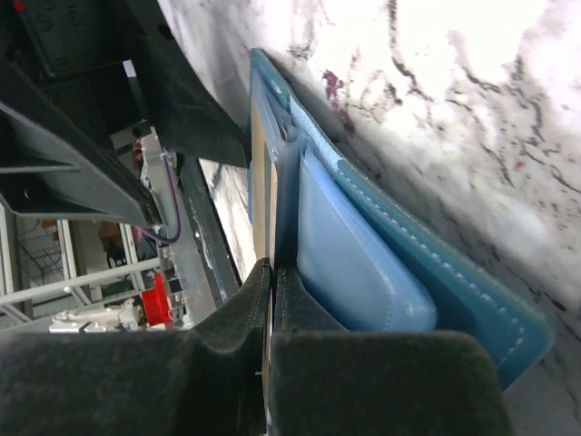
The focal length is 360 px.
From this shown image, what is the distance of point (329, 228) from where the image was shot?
9.1 cm

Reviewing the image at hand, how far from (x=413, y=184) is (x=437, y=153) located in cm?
1.2

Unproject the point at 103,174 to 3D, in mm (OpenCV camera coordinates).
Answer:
(-74, -18, 137)

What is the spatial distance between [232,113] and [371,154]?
0.445 feet

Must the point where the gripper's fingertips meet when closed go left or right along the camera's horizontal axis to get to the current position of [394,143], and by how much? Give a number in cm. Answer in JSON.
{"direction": "right", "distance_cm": 3.4}

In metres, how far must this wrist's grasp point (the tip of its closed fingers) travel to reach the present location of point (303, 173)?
0.057

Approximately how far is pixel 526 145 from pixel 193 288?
23.69 inches

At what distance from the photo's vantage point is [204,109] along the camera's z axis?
0.175 m

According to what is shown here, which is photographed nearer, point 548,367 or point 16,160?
point 548,367

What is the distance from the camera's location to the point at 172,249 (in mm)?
807

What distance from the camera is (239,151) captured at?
177mm

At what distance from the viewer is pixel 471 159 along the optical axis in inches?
3.06

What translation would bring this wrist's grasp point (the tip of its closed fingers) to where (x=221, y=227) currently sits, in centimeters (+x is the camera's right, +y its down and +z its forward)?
(-6.3, -1.3, 19.4)

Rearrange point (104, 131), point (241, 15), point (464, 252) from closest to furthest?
point (464, 252) < point (241, 15) < point (104, 131)

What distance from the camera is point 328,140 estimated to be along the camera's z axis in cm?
10.3

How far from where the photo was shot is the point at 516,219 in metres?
0.072

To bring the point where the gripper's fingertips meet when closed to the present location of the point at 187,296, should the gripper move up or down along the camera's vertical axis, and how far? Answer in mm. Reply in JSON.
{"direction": "down", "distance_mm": 141}

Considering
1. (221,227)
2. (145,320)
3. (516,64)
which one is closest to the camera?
(516,64)

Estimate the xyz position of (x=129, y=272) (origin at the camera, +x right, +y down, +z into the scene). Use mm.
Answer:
(-940, 299, 2028)

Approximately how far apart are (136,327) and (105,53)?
1.037 m

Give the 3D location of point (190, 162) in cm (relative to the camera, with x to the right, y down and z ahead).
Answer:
(-11.6, -6.6, 40.0)

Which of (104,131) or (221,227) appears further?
(221,227)

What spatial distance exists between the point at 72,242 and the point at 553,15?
2.347m

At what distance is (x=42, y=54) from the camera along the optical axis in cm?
16.5

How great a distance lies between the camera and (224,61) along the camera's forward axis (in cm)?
21.3

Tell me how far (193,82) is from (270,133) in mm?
86

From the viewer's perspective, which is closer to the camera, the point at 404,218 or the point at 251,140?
the point at 404,218
